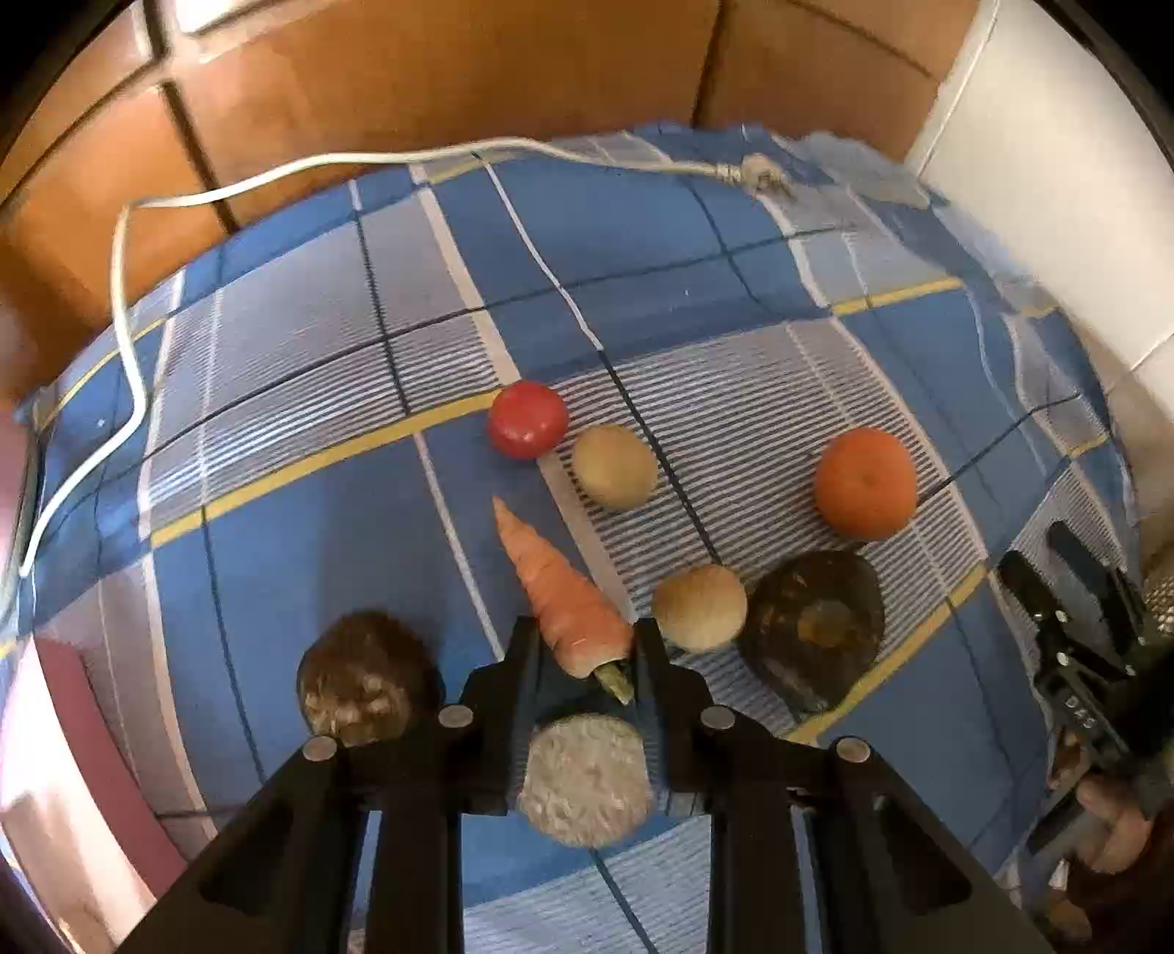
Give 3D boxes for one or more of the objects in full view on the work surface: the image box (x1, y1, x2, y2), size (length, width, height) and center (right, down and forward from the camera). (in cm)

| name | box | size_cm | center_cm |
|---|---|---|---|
| dark brown mushroom | [737, 550, 884, 716] | [4.5, 4.4, 2.9] | [6.8, 4.6, 12.2] |
| red cherry tomato | [488, 380, 569, 459] | [2.4, 2.3, 1.8] | [-2.0, -1.6, 14.7] |

